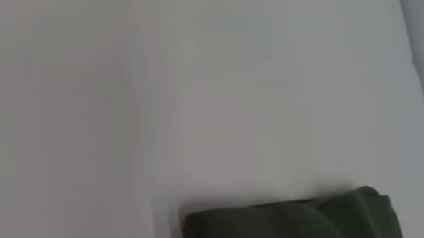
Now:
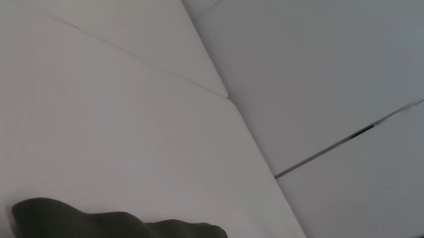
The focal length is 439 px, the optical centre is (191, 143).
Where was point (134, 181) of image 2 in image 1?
[312, 119]
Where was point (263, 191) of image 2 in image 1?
out of view
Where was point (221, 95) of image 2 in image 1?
[407, 54]
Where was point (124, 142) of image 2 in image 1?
[309, 73]
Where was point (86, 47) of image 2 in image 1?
out of view
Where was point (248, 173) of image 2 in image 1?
[417, 151]
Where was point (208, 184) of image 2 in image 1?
[379, 149]
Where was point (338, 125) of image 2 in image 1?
out of view
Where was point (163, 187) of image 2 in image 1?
[337, 136]
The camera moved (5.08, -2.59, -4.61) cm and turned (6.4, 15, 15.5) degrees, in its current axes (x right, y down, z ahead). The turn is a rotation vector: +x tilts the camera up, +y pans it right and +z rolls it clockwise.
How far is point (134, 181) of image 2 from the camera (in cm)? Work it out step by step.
Same point in image 1: (312, 119)
Lens distortion: small
With the camera's turn undone = (312, 119) rotated by (-6.4, -15, -15.5) degrees = (191, 153)
Parallax in x = 191 - 134 = 57 px
Pixels from centre = 191 - 191 = 0 px
Depth = (focal length * move right - pixels from centre * move ahead) / parallax = (439 * 5.08 - 0 * (-4.61)) / 57 = (2230.12 - 0) / 57 = 2230.12 / 57 = 39.1 cm
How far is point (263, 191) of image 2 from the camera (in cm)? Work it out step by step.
Same point in image 1: out of view, so can't triangulate
Depth by eye: about 70.3 cm
